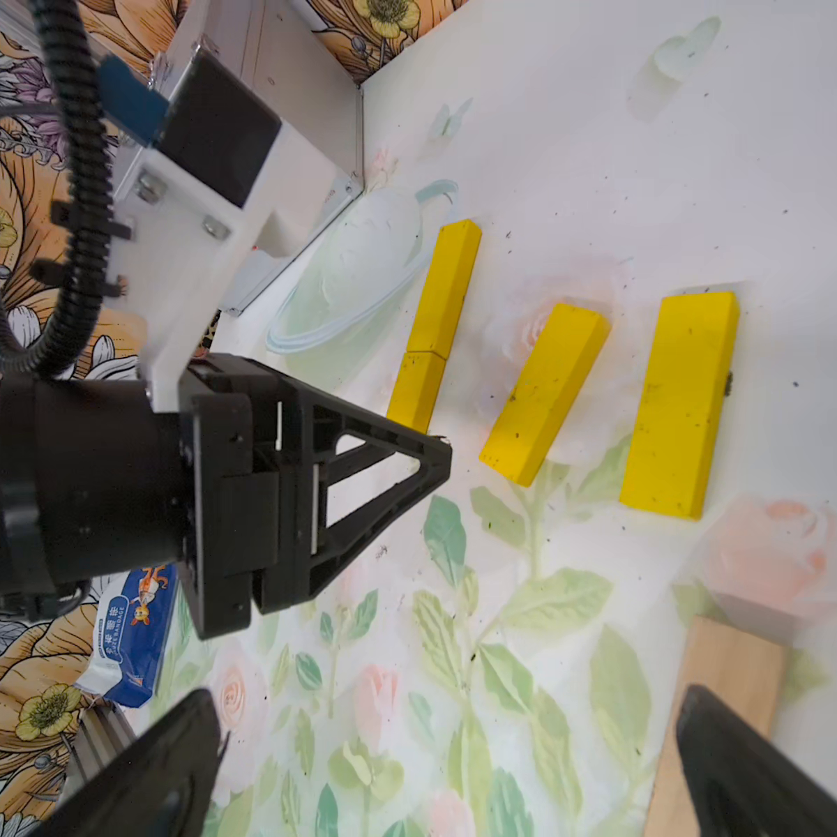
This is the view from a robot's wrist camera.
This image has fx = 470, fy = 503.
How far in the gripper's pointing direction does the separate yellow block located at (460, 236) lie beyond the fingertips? 29.0 centimeters more.
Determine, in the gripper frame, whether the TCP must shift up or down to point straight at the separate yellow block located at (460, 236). Move up.
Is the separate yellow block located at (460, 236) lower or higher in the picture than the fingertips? In the picture, the separate yellow block located at (460, 236) appears higher than the fingertips.
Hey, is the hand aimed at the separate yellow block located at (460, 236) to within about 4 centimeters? no
